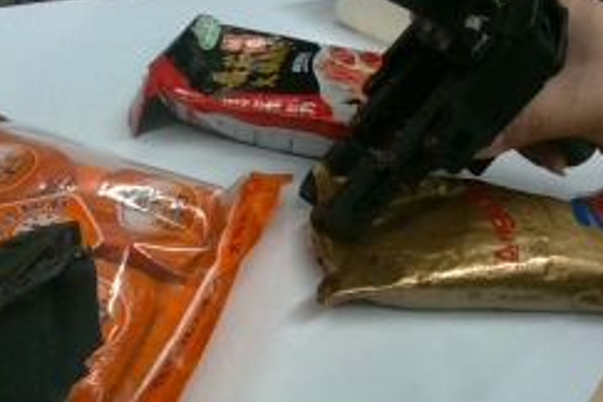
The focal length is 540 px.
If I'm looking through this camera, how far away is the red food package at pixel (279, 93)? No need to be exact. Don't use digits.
Three hundred thirty-nine millimetres.
